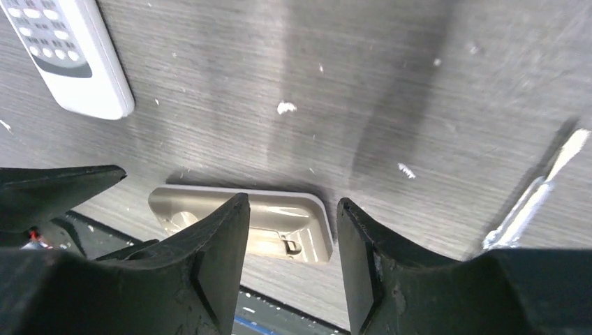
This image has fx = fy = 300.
<question>Is it point (391, 18) or point (102, 173) that's farther from the camera?</question>
<answer>Point (102, 173).</answer>
<question>Is it point (413, 74) or point (26, 113) that's farther from the camera?</question>
<answer>Point (26, 113).</answer>
<question>Is it point (12, 100) or point (509, 161) that's farther from the camera?</question>
<answer>Point (12, 100).</answer>
<question>please estimate depth for point (375, 192)
Answer in m.</question>
<answer>0.156 m.</answer>
<question>Give an estimate of the distance between point (413, 74) and point (509, 161). Answer in m.</question>
<answer>0.053 m.</answer>
